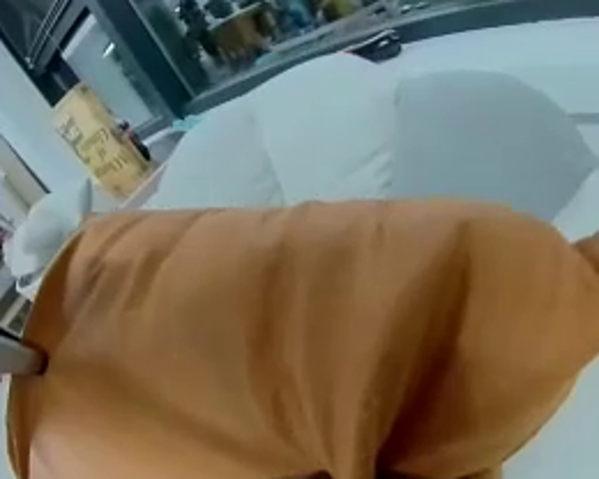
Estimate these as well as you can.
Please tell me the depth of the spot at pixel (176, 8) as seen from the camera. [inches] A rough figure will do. 50 in
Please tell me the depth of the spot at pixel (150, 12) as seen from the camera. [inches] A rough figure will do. 48 in
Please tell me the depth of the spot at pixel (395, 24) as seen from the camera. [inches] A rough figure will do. 31 in
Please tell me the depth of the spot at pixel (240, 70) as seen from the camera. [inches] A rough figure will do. 51 in
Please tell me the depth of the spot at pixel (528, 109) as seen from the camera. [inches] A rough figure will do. 12 in
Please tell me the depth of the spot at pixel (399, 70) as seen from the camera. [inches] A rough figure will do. 27 in
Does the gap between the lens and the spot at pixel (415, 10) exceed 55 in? no
